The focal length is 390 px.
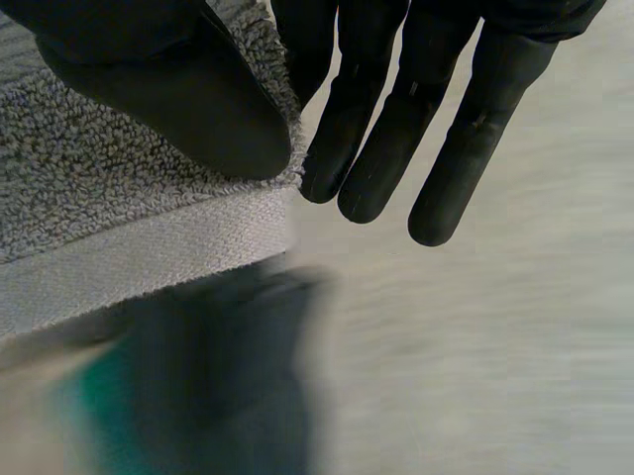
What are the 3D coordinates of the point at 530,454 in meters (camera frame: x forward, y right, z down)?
(0.442, 0.248, 0.253)

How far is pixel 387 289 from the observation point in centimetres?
44.0

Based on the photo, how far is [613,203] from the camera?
429mm

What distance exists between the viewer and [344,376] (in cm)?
44.3

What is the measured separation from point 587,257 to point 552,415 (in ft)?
0.602

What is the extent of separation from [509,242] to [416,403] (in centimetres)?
21.0

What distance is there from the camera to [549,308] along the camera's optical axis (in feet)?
1.429

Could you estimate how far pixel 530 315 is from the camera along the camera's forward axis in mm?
437

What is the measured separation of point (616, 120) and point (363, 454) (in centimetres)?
47.0

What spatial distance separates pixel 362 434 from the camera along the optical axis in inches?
17.57

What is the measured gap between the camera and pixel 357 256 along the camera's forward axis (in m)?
0.439

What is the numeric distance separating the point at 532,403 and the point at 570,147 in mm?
291

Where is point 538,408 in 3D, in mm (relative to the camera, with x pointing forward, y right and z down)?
(440, 256, 198)

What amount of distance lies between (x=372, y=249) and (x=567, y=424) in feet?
0.978

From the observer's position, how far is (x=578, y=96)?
42.4cm

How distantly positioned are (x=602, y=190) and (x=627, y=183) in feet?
0.090

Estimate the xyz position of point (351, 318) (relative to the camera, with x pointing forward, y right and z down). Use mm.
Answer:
(442, 42, 95)

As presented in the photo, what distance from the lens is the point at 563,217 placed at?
43.1cm
